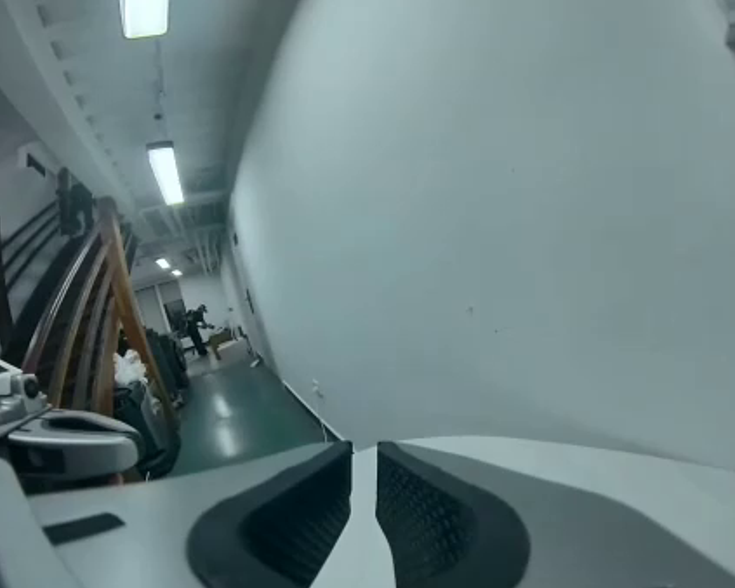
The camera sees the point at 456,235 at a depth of 0.506 m.
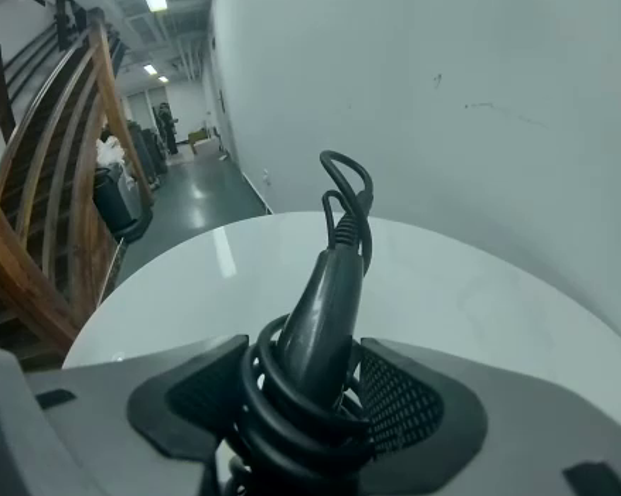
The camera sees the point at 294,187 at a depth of 1.031 m.
